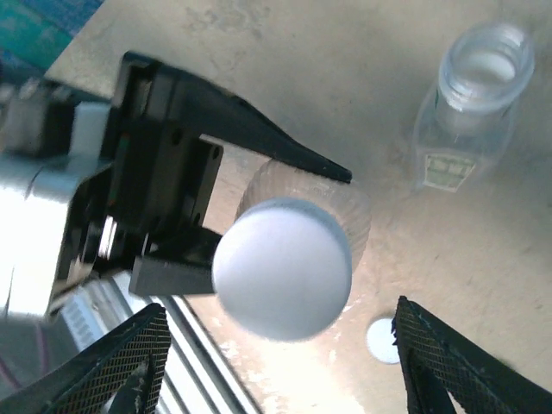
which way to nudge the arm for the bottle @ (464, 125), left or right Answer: right
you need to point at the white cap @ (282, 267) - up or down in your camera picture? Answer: up
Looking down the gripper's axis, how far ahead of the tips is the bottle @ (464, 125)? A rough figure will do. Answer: 124 millimetres
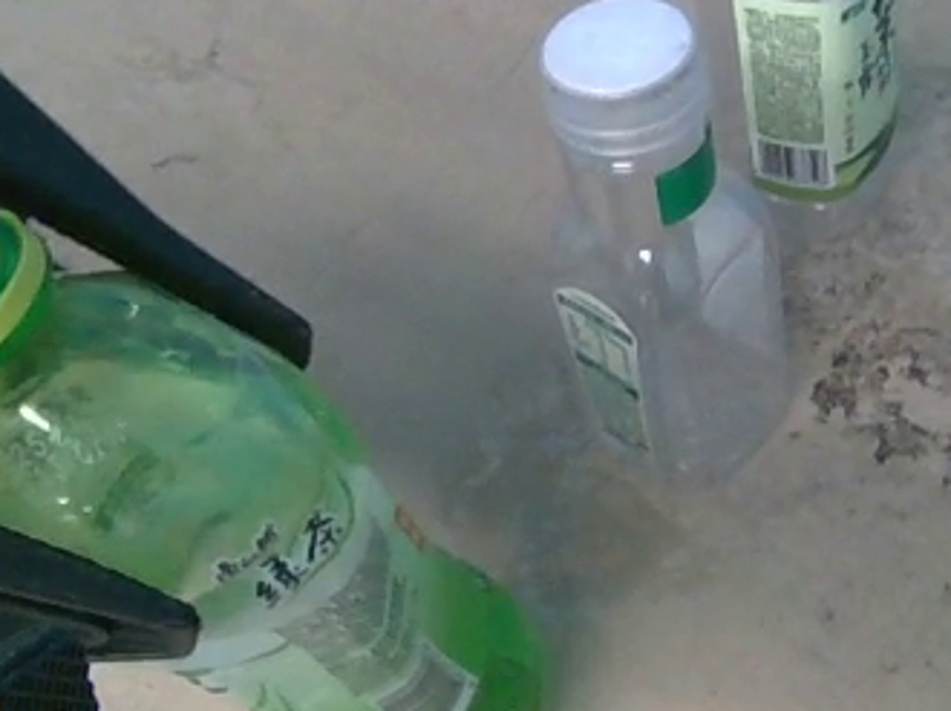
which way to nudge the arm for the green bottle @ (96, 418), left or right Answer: left
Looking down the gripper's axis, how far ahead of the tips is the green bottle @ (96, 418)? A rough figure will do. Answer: 72 millimetres
